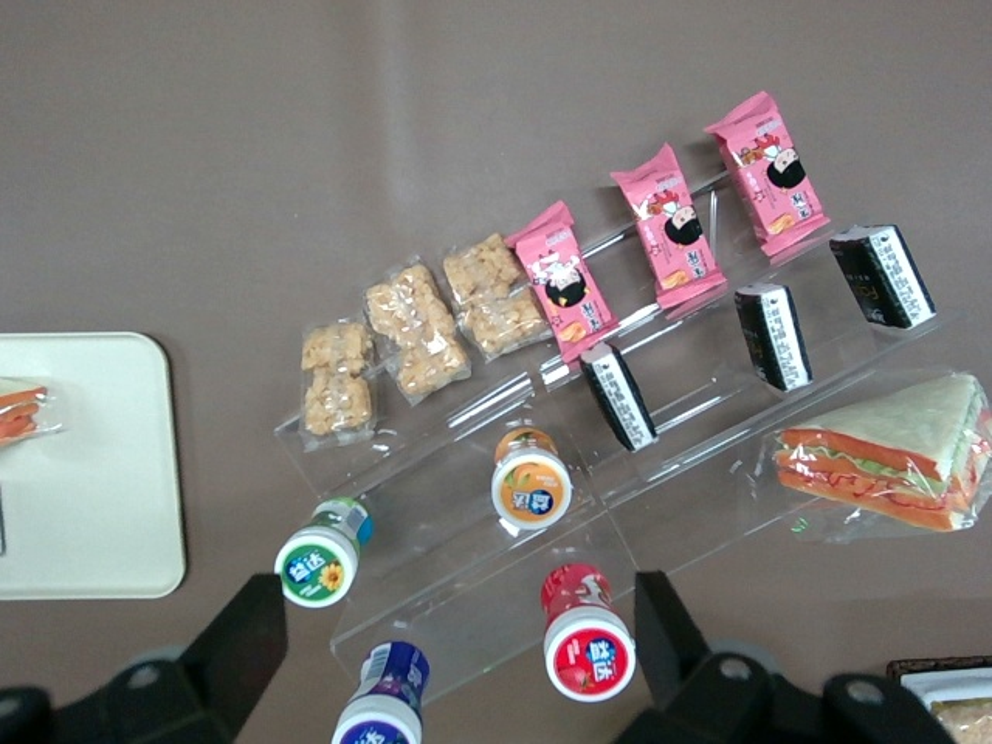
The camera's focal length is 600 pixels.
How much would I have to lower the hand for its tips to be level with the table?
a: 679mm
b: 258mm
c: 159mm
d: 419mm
d: 419mm
